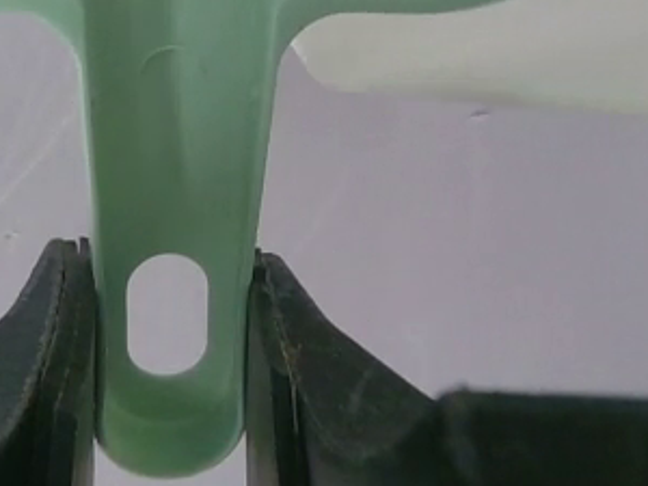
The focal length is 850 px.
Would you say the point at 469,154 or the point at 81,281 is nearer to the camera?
the point at 81,281

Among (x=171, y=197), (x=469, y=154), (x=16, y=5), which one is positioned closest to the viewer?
(x=16, y=5)

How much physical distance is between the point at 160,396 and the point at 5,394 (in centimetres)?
5.2

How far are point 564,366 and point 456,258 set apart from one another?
0.089m

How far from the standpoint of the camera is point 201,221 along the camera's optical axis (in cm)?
11.9

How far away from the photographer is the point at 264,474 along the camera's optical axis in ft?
0.323

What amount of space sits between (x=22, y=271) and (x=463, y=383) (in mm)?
176

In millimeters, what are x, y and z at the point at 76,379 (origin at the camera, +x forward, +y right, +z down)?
(92, -27, 15)

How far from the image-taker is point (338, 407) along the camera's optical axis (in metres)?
0.081

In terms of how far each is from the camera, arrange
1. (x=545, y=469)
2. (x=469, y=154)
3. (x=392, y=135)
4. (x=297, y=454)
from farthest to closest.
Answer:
(x=469, y=154)
(x=392, y=135)
(x=297, y=454)
(x=545, y=469)

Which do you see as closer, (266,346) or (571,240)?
(266,346)

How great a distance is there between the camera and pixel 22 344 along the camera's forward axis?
3.69 inches

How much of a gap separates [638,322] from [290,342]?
321mm

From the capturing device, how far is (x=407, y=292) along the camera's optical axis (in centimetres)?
29.5

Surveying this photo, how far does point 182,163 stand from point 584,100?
0.795ft

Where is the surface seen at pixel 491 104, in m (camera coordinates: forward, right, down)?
(0.293, 0.056, -0.047)

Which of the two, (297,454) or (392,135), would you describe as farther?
(392,135)

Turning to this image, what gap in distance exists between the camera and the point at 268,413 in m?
0.093

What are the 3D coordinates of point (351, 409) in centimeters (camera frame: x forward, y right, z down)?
(8.0, 0.2, 1.5)

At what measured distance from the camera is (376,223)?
27.7cm

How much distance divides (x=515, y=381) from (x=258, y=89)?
0.845ft

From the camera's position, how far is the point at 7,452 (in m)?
0.059

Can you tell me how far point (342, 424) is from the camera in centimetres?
7.5
